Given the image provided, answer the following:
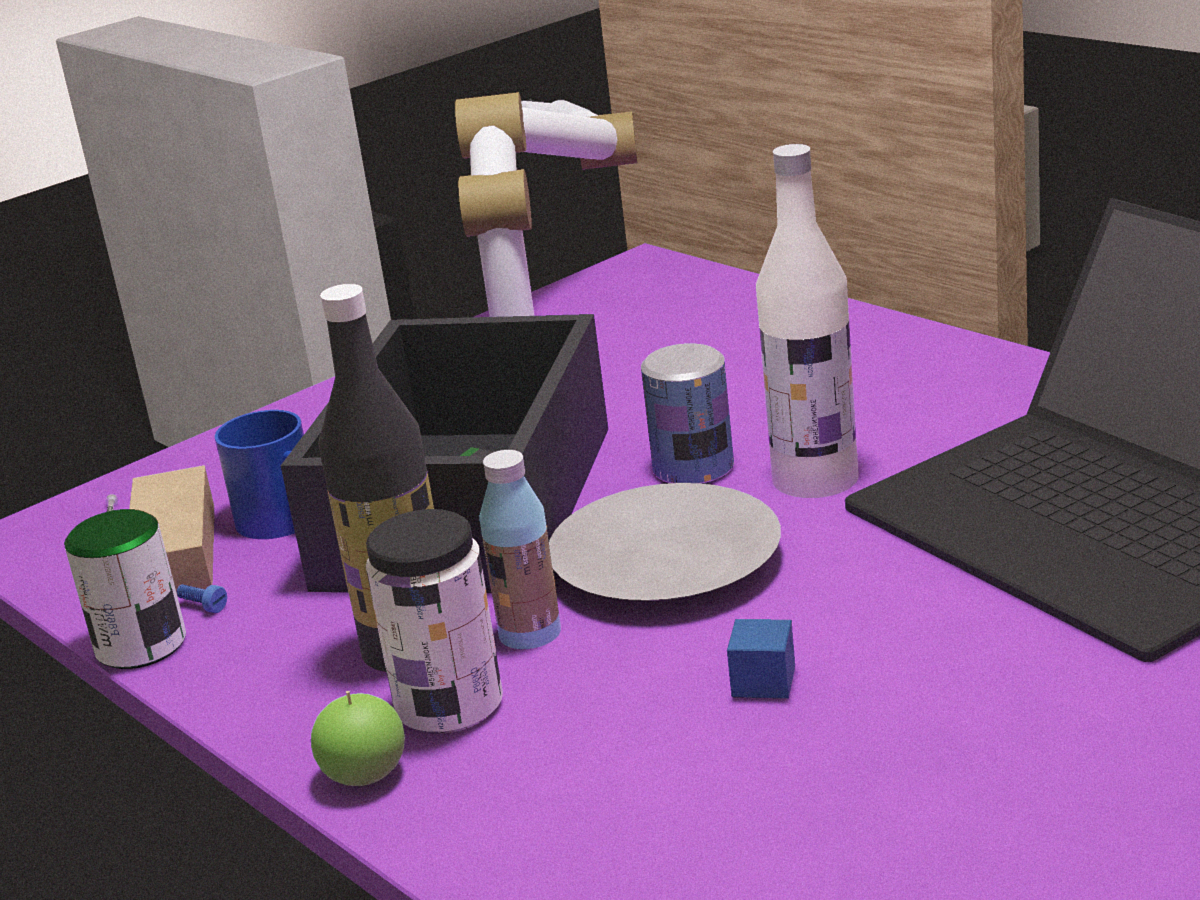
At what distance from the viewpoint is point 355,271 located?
3.486 m

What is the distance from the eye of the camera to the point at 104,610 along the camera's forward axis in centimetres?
144.7

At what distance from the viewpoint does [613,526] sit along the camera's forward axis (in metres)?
1.572

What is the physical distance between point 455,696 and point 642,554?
0.269m

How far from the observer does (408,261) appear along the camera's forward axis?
16.546 ft

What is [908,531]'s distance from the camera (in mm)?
1505

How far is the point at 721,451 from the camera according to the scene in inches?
64.37

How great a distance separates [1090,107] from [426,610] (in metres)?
4.703

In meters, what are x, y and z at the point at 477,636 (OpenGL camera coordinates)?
(-0.088, -0.133, -1.319)

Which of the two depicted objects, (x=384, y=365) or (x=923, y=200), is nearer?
(x=384, y=365)

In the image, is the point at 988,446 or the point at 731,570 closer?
the point at 731,570

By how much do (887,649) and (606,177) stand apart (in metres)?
4.240

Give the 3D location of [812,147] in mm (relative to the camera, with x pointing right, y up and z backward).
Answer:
(303, 432, -2634)

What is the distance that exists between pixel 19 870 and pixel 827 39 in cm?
171.9

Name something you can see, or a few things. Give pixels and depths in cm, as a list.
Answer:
- jar [433, 620]: 129.5 cm
- cube [761, 658]: 132.0 cm

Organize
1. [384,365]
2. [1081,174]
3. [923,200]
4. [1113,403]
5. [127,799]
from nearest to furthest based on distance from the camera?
[1113,403] → [384,365] → [923,200] → [127,799] → [1081,174]

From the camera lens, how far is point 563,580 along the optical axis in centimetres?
152.1

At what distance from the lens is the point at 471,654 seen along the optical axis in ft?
4.327
